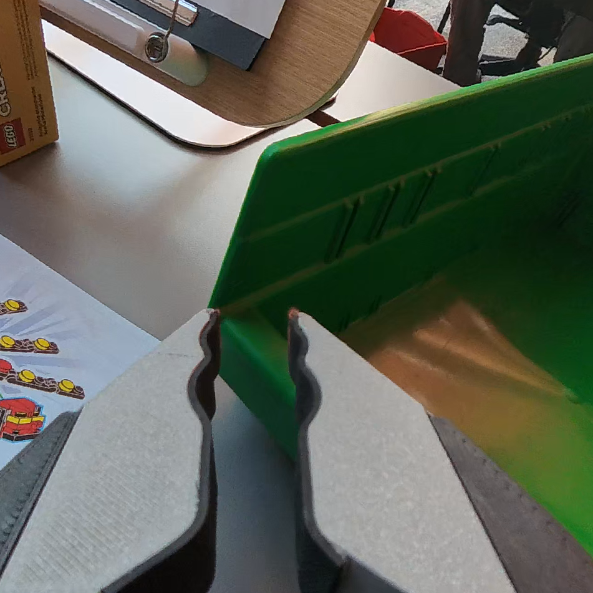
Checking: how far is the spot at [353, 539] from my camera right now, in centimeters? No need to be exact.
Approximately 7 cm.
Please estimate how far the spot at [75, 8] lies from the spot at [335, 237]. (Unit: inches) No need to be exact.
Approximately 7 in.
